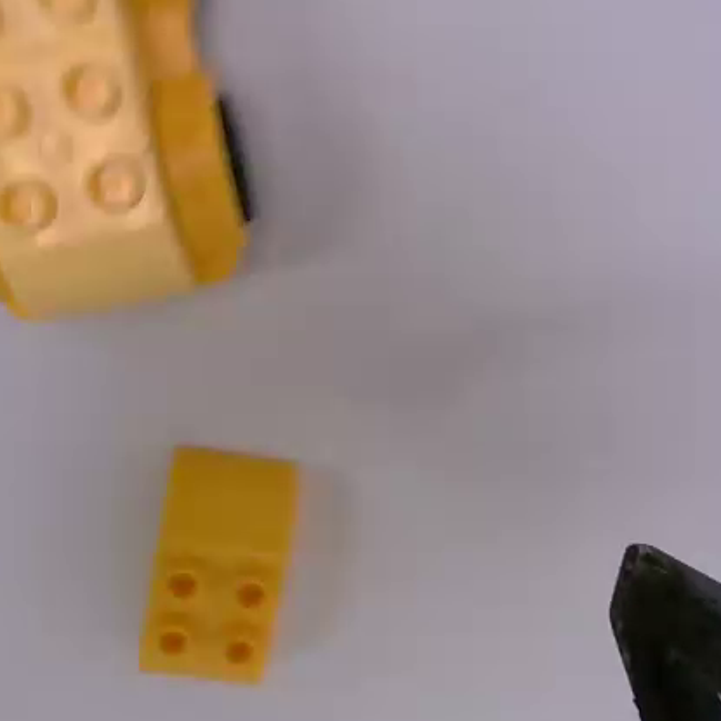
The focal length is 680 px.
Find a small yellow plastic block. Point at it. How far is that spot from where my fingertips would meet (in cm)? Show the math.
Where the fingertips would meet: at (284, 588), depth ≈ 9.5 cm
Small yellow plastic block: at (226, 539), depth ≈ 16.4 cm
Forward = object depth - fingertip depth = 16.4 - 9.5 = 6.9 cm
Right of the fingertips ≈ -1.4 cm
Down from the fingertips ≈ 1.4 cm
Distance = √(forward² + right² + down²) = √(6.9² + (-1.4)² + 1.4²) = 7.2 cm
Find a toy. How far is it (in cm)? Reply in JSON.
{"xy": [87, 172], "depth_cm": 12.4}
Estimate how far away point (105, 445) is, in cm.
17.8
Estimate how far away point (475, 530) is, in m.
0.19
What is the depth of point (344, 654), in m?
0.20
